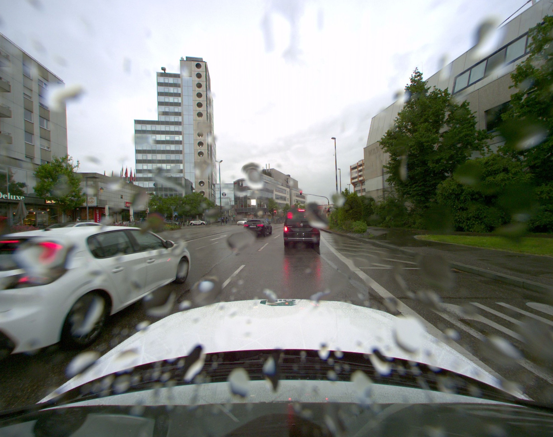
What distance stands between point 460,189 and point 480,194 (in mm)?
1028

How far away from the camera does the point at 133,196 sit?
3965 centimetres

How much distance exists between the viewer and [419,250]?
8762mm

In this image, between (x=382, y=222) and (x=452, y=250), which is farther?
(x=382, y=222)

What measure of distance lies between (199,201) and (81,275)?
76.8m

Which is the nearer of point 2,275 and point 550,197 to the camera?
point 2,275

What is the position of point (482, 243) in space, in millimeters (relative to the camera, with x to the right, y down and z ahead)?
(8746, 1059, 9324)

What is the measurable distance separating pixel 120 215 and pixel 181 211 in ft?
99.9

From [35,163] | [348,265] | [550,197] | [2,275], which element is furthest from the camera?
[35,163]

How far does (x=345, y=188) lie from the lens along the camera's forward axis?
18.7 metres

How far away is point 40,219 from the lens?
27743 mm

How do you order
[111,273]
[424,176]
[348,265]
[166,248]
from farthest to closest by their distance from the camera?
1. [424,176]
2. [348,265]
3. [166,248]
4. [111,273]

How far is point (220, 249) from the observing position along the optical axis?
10661 millimetres

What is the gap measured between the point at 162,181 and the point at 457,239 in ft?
268

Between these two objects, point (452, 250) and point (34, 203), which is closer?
point (452, 250)

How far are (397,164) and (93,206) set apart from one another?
37074 millimetres

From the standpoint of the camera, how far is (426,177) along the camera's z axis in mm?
17387

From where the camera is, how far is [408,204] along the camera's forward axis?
2434 centimetres

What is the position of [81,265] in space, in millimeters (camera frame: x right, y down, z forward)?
(-2400, 575, 2674)

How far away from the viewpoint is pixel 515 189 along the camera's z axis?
1155cm

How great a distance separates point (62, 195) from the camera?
22632mm

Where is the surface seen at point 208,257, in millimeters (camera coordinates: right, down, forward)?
(-2707, 1532, 8711)

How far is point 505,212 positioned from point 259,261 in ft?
47.0
